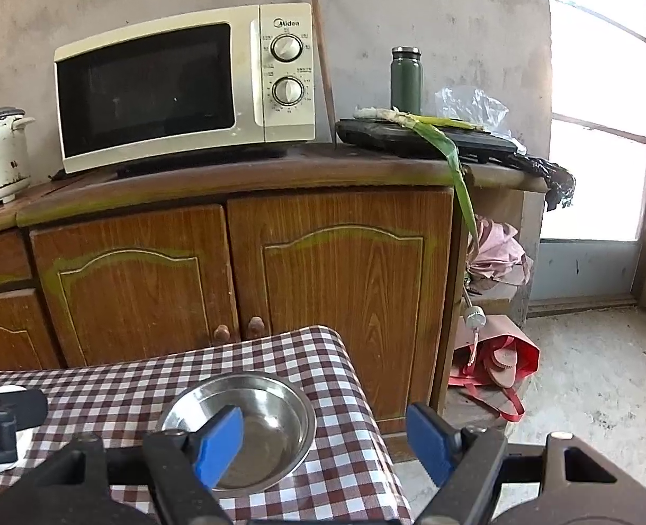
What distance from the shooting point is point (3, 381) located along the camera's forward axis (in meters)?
0.489

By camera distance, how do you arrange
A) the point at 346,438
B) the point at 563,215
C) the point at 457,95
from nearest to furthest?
1. the point at 346,438
2. the point at 457,95
3. the point at 563,215

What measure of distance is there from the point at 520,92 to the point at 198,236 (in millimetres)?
1065

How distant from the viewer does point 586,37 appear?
45.02 inches

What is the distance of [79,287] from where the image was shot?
60.3 centimetres

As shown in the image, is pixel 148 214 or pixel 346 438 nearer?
pixel 346 438

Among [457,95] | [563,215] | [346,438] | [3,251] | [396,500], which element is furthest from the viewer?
[563,215]

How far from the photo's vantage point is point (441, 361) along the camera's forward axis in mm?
785

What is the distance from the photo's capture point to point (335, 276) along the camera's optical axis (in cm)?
65.8

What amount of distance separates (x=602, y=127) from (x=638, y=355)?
957 mm

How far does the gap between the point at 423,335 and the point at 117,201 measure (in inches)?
23.17

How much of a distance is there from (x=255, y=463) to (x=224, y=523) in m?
0.364

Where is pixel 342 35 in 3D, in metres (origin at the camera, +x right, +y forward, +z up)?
(0.053, 0.956, 0.628)

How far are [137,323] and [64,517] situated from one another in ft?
2.166

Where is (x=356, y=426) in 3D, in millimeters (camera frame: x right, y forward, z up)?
(38, 417, -184)

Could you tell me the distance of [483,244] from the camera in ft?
2.717

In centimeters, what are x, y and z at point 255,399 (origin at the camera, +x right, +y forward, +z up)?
(-7.7, 42.0, -15.3)

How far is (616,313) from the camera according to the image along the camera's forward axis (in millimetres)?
1499

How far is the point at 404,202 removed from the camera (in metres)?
0.624

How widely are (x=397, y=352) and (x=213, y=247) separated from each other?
1.275 ft

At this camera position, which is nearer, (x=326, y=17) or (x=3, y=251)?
(x=3, y=251)

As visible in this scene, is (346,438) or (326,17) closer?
(346,438)

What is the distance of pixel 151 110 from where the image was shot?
593 mm
